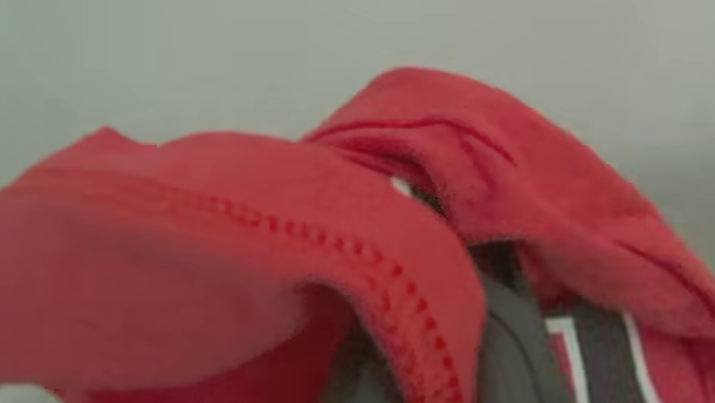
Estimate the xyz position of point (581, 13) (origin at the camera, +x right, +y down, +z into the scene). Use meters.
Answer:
(0.215, -0.184, 0.519)

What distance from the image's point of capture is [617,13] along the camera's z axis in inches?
21.01

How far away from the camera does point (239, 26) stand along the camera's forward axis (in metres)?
0.423

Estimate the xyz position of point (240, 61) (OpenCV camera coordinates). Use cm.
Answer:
(-8.7, -10.5, 43.8)

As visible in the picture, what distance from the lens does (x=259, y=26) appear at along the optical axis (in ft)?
1.403

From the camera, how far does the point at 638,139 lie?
0.650 m

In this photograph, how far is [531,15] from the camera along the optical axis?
1.643 feet

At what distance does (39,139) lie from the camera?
422mm

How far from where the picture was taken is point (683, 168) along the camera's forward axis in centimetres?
71.0

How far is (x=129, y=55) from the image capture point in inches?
16.13

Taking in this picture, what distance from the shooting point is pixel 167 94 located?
0.434 m
